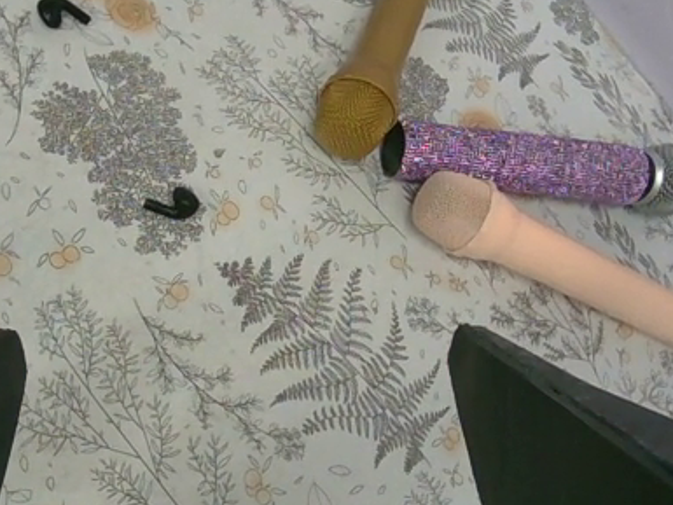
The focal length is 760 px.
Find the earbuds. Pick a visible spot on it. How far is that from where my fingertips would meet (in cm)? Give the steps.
Where the fingertips would meet: pixel (235, 344), depth ≈ 14.9 cm
Earbuds: pixel (180, 203), depth ≈ 42.1 cm
Ahead = object depth − fingertip depth = 42.1 − 14.9 = 27.2 cm
Right of the fingertips ≈ -3.2 cm
Down from the fingertips ≈ -4.5 cm
Total distance = √(ahead² + right² + down²) = √(27.2² + (-3.2)² + (-4.5)²) = 27.8 cm
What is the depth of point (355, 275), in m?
0.451
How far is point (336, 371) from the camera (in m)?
0.424
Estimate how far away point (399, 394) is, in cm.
43.3
